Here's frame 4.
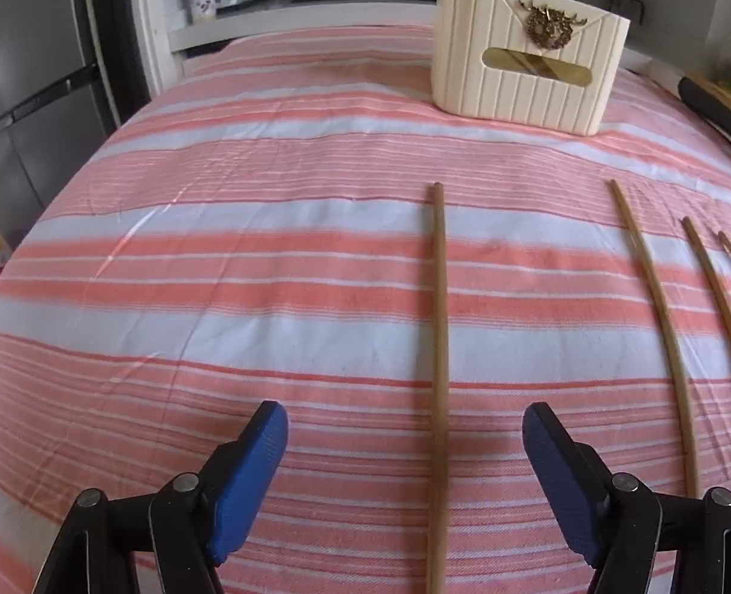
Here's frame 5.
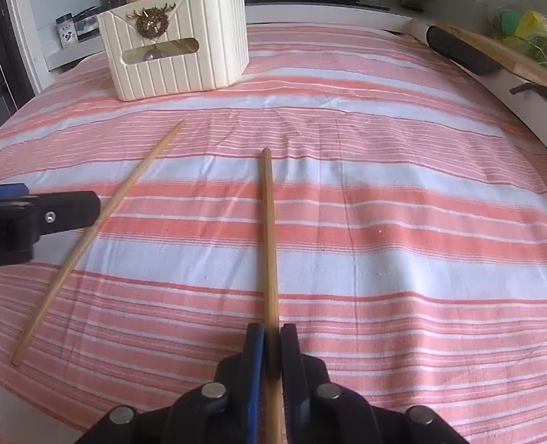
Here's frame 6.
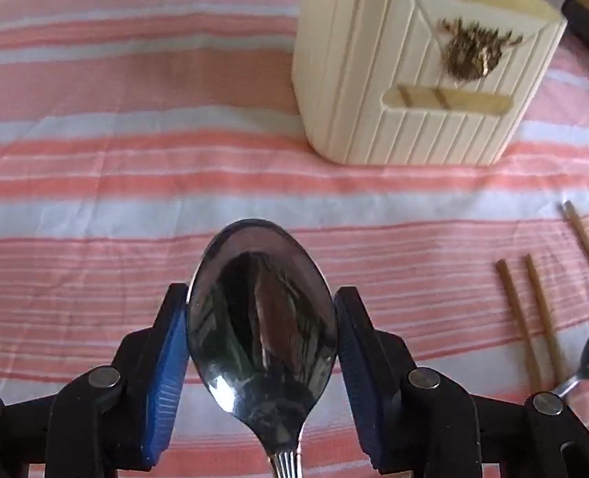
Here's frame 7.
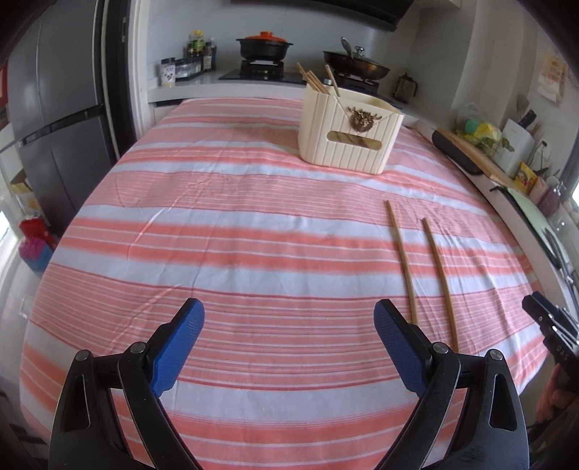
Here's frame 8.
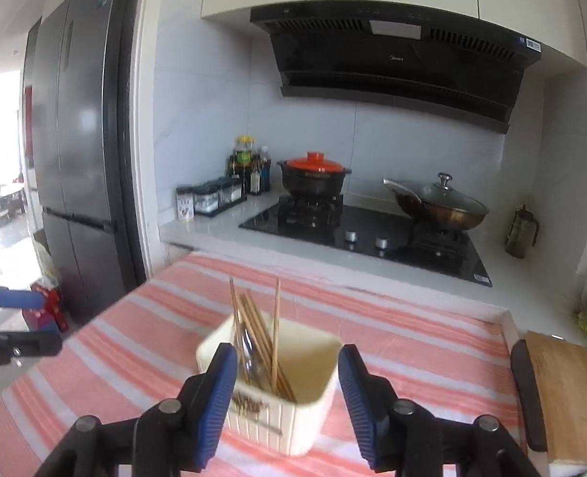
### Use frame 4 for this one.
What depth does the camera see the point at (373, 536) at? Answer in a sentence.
The z-distance from the camera to the point at (373, 536) is 97mm.

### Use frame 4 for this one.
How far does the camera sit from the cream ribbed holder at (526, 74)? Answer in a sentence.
The camera depth at the cream ribbed holder at (526, 74) is 241mm.

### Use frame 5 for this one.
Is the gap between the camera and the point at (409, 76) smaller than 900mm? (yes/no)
Yes.

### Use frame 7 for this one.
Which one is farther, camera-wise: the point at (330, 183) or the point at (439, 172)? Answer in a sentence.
Of the point at (330, 183) and the point at (439, 172), the camera is farther from the point at (439, 172).

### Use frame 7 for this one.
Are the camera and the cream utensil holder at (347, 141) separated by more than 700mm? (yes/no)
No.

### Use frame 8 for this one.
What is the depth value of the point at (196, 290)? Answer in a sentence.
From where the picture was taken, the point at (196, 290) is about 648mm away.

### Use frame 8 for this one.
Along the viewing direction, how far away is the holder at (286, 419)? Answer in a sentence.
From where the picture was taken, the holder at (286, 419) is about 274mm away.

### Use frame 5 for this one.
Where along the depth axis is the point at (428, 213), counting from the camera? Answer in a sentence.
The camera sees the point at (428, 213) at a depth of 169mm.

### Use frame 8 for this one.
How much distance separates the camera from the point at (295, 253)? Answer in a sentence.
The point at (295, 253) is at a depth of 742mm.

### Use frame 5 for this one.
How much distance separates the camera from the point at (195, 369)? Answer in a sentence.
The point at (195, 369) lies at roughly 112mm from the camera.

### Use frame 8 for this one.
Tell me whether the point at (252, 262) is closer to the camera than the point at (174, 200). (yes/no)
Yes.

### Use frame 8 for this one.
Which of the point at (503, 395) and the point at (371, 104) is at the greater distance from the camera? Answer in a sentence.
Measured from the camera, the farther of the point at (503, 395) and the point at (371, 104) is the point at (371, 104).

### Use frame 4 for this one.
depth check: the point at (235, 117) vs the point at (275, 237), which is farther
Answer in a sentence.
From the camera's viewpoint, the farther of the point at (235, 117) and the point at (275, 237) is the point at (235, 117).

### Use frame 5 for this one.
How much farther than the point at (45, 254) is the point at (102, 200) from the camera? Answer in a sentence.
From the camera, the point at (102, 200) is more distant than the point at (45, 254) by 34mm.

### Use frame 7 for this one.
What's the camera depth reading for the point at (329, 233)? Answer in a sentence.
From where the picture was taken, the point at (329, 233) is about 258mm away.

